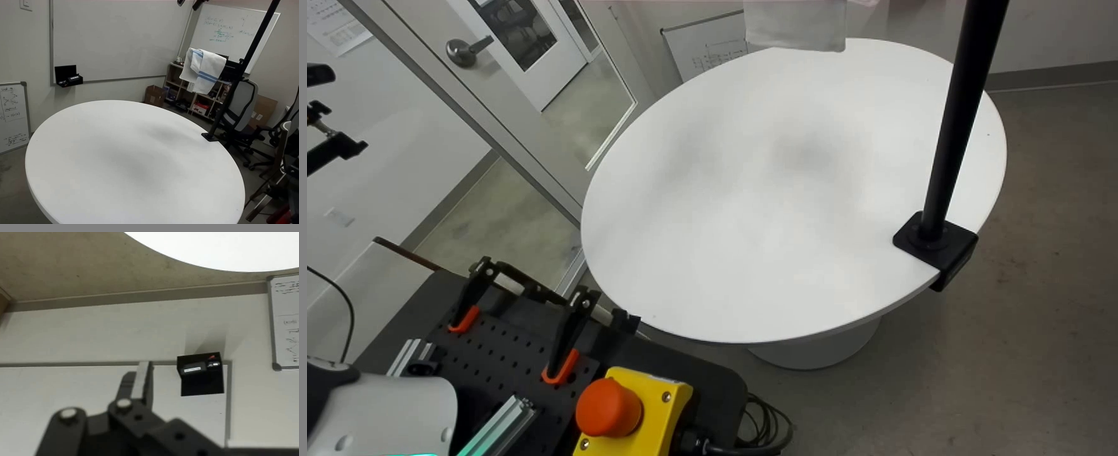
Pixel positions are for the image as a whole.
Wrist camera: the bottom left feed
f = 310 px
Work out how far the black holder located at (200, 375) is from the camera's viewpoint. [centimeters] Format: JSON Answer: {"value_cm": 146.5}
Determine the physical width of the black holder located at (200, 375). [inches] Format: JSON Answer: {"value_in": 8.0}
